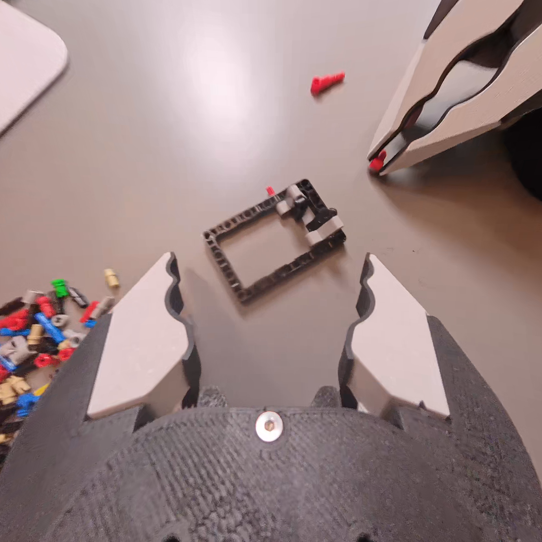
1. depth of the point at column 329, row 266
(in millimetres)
I'd estimate 166 mm.
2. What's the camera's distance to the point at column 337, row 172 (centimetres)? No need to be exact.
Depth: 18 cm.
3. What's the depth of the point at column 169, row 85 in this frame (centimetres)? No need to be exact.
The depth is 19 cm.
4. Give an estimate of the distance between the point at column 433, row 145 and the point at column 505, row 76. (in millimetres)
They're about 39 mm apart.
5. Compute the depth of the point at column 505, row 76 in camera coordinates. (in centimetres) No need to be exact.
Close to 12 cm.
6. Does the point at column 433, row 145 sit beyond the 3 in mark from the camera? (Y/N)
Y
